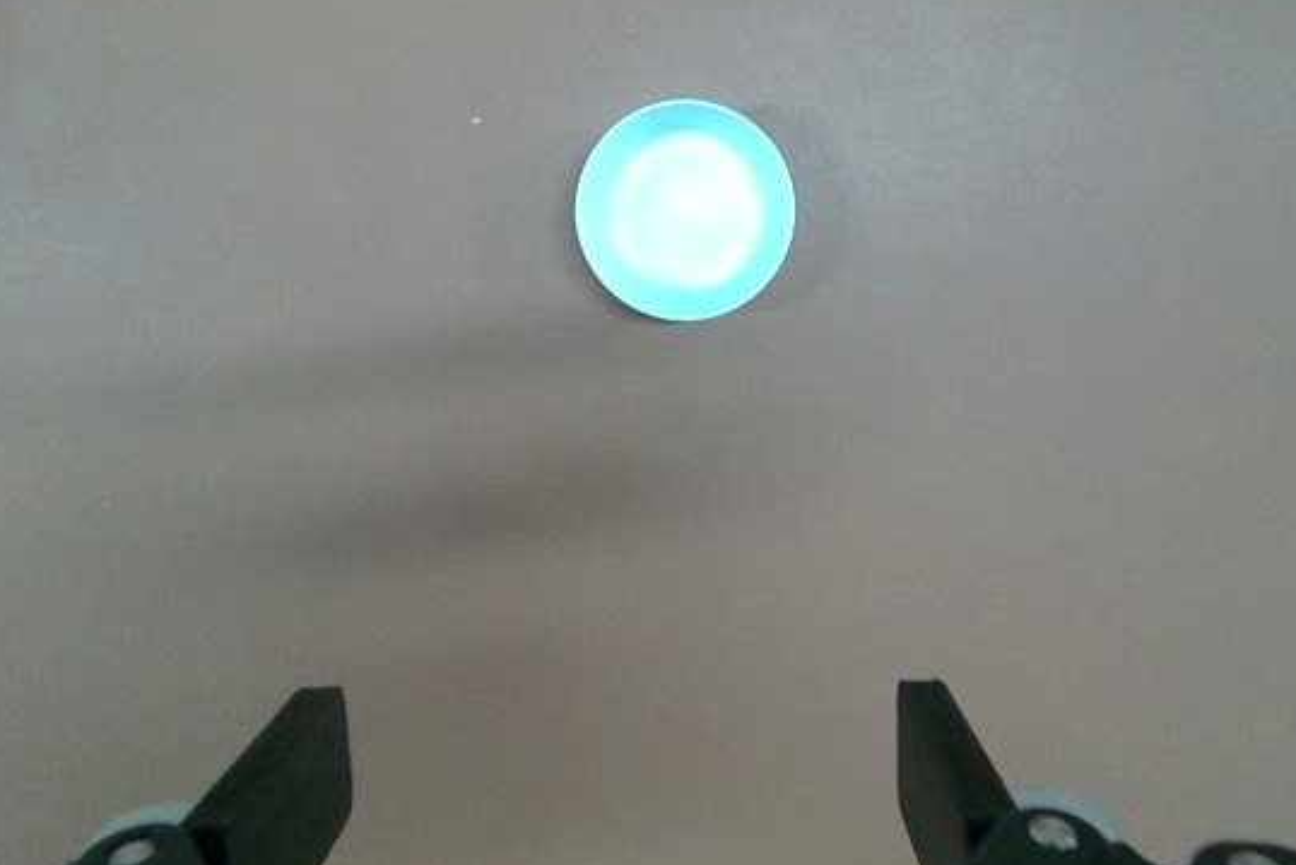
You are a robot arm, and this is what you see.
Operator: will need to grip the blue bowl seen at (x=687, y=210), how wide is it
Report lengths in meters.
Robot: Close to 0.125 m.
